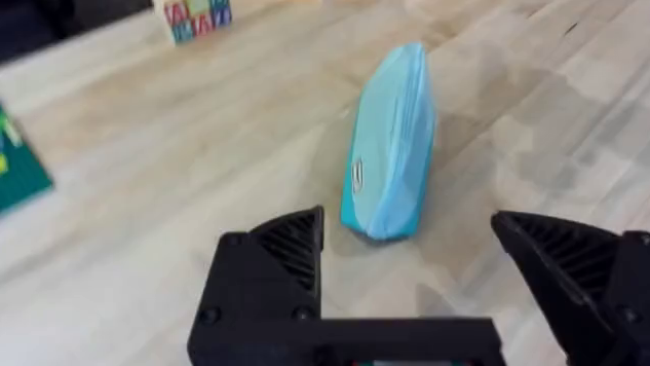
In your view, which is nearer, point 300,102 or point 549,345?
point 549,345

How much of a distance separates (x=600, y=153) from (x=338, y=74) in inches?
13.34

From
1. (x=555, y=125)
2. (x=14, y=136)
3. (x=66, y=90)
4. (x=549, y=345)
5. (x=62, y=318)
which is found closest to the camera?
(x=62, y=318)

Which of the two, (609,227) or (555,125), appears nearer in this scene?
(609,227)

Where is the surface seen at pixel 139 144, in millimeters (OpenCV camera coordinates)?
(-199, -41, 401)

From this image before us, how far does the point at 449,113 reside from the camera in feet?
1.544

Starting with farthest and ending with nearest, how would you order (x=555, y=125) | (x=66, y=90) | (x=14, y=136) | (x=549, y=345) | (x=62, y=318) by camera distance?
(x=555, y=125) > (x=66, y=90) > (x=14, y=136) > (x=549, y=345) > (x=62, y=318)

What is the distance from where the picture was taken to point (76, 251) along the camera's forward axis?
1.095 ft

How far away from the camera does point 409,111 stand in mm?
344

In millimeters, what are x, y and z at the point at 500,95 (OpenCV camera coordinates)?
(233, -117, 499)

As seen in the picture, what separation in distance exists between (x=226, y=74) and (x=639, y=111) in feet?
1.812

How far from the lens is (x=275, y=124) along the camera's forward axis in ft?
1.423

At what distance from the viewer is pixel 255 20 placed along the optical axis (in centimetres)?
53.1

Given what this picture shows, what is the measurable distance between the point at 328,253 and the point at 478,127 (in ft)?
0.831

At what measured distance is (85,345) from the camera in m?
0.295

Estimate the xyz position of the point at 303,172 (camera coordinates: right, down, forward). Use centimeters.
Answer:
(-2.3, -1.2, 40.3)

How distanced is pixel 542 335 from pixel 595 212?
0.166 m

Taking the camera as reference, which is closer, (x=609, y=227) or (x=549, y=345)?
(x=549, y=345)

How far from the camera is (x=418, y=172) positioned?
13.06 inches

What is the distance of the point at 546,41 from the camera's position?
22.52 inches

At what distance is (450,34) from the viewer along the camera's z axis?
0.557m

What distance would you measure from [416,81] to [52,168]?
0.371m

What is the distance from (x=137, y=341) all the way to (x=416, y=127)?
29.6 centimetres
